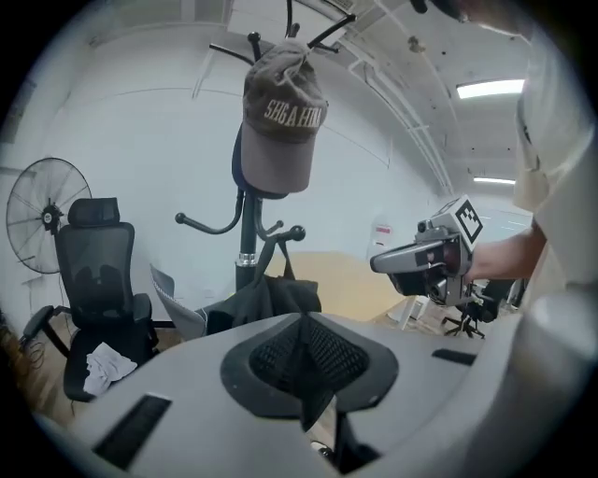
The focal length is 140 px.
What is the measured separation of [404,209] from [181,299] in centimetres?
324.4

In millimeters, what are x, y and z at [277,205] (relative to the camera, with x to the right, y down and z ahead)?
(-209, -304, 1232)

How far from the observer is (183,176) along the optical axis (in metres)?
0.851

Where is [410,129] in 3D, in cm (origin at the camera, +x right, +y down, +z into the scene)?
(162.5, -163.5, 143.7)

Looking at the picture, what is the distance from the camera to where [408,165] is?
6.397 ft

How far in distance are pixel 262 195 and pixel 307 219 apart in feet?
3.837

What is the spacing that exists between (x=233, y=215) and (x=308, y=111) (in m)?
1.109

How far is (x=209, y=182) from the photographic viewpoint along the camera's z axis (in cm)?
95.3

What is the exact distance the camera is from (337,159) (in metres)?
1.393

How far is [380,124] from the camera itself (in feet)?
5.027

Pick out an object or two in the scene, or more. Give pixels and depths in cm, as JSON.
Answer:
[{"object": "coat rack", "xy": [246, 210], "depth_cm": 24.8}, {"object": "grey cap", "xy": [279, 122], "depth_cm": 14.5}]

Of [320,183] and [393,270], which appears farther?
[320,183]

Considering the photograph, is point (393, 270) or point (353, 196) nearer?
point (393, 270)

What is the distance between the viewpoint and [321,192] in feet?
4.573

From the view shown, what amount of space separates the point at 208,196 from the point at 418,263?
1258 millimetres

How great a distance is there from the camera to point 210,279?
1.101 meters

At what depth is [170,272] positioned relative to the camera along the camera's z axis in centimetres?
93.1

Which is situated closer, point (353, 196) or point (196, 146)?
point (196, 146)
